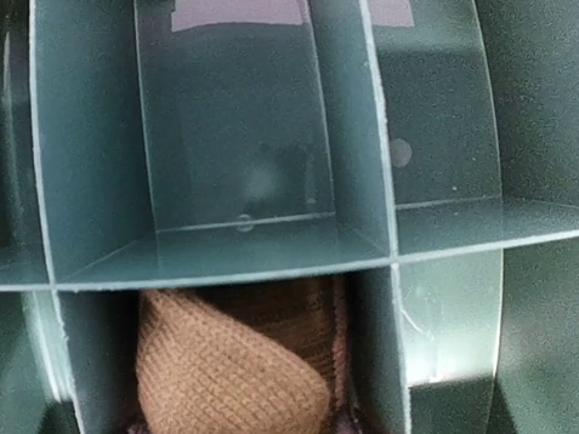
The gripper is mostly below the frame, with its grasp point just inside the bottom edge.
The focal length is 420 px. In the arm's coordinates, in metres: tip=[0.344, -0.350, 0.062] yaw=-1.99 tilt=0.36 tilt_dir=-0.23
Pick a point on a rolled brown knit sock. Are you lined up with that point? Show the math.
Rolled brown knit sock: at (230, 398)
Where the gripper would land: (246, 428)
Gap right in the picture: about -0.002 m
Gap up in the picture: about 0.017 m
Picture right, in the arm's axes = (cos(yaw), sin(yaw)) = (cos(-1.99), sin(-1.99)) = (-0.407, -0.913)
Picture up, in the arm's axes = (-sin(yaw), cos(yaw)) = (0.913, -0.407)
Move = gap right * picture right + gap up * picture up = -0.002 * (-0.407, -0.913) + 0.017 * (0.913, -0.407) = (0.016, -0.005) m
Goal = tip + move = (0.344, -0.350) + (0.016, -0.005) = (0.360, -0.355) m
Distance to move = sqrt(0.016^2 + (-0.005)^2) = 0.017 m
Lined up (within 0.02 m)? 0.017 < 0.02, so yes
